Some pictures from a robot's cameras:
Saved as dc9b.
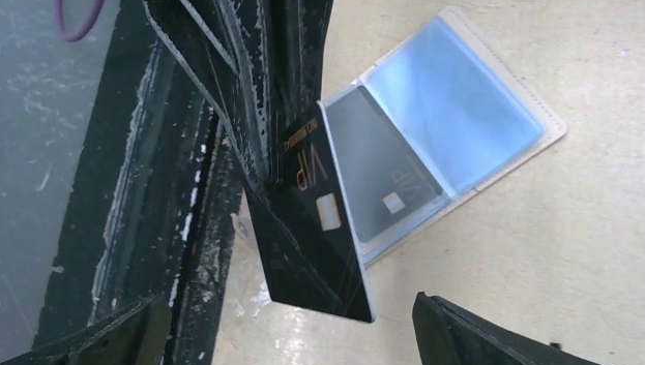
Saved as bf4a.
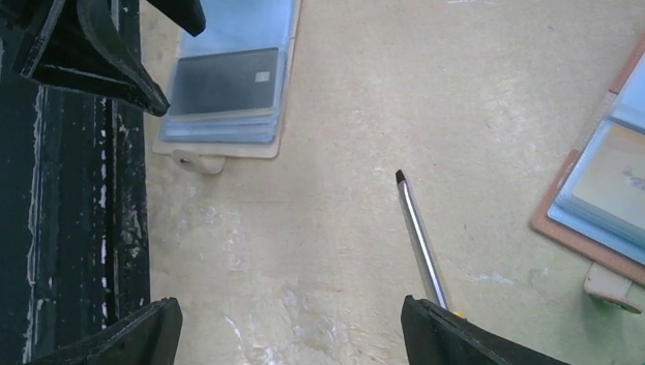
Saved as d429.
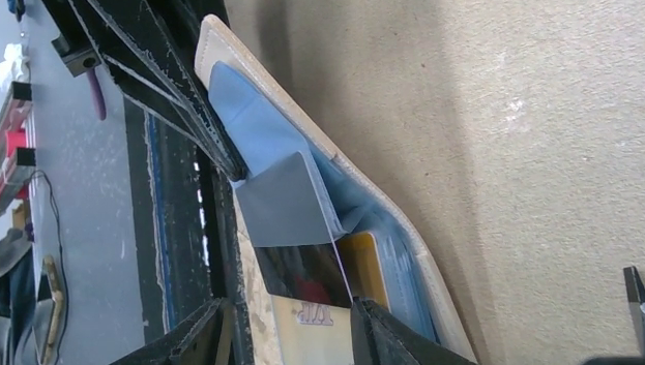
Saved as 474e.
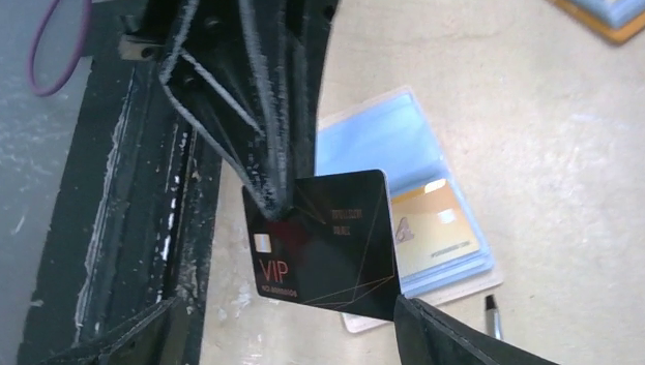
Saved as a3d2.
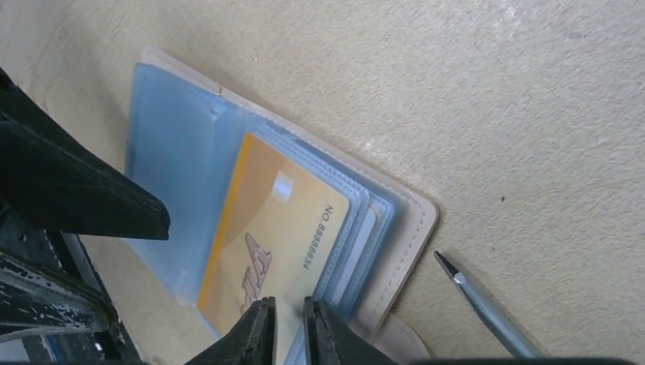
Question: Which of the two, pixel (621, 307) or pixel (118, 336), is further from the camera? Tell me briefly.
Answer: Pixel (118, 336), by depth.

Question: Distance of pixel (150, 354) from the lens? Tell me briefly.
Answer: Approximately 247 mm.

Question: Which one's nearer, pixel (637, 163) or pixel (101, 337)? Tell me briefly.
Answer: Pixel (637, 163).

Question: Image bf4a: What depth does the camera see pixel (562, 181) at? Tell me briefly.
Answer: Maybe 286 mm.

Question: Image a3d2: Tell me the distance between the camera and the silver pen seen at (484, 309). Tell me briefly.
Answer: 126 mm.

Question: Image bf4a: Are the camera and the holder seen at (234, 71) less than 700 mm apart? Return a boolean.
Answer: true

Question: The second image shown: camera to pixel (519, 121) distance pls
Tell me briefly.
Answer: Its depth is about 308 mm.

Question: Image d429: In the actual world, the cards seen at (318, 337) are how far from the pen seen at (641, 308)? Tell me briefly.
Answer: Approximately 110 mm.

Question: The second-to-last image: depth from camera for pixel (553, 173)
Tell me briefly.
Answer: It's about 307 mm away.

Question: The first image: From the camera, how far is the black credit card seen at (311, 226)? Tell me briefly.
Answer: Maybe 122 mm.

